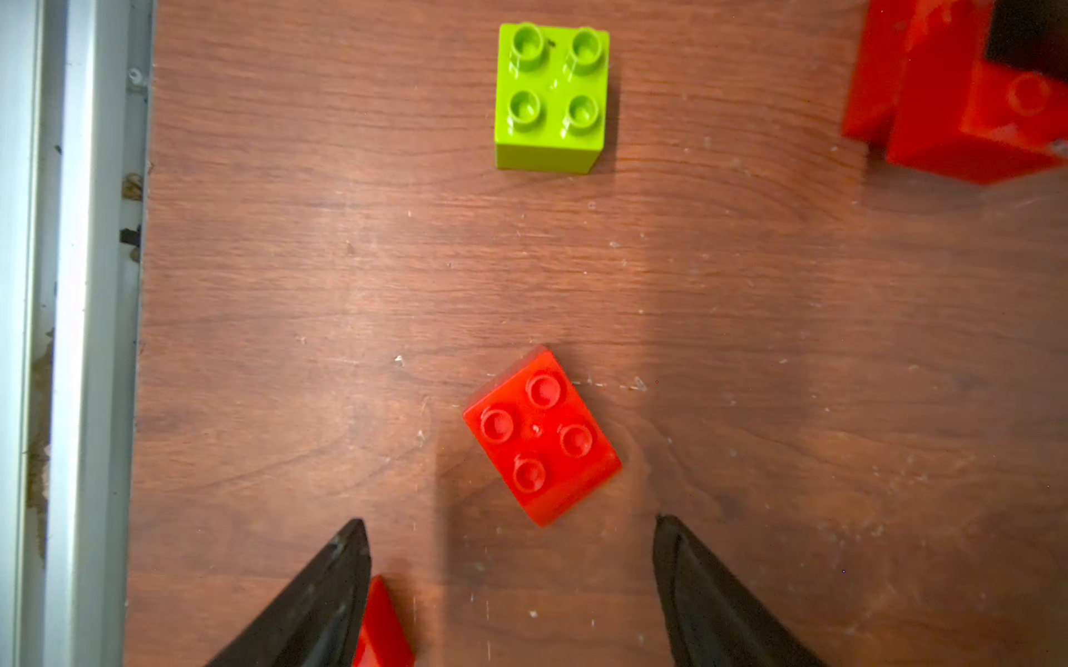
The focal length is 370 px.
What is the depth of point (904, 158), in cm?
10.6
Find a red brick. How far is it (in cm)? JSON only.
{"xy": [541, 436], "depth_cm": 10.9}
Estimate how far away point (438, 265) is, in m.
0.12
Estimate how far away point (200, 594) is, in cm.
12.8
